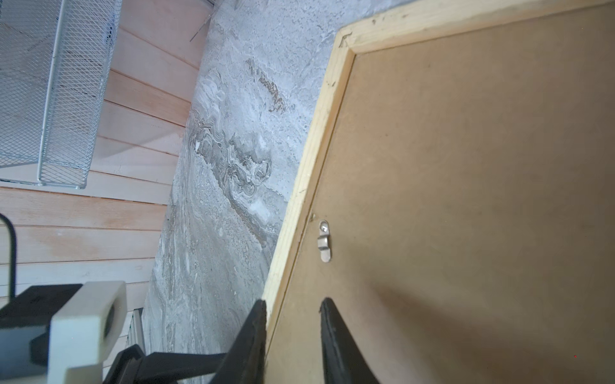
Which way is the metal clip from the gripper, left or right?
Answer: right
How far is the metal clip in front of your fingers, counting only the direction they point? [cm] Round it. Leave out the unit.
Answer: 4
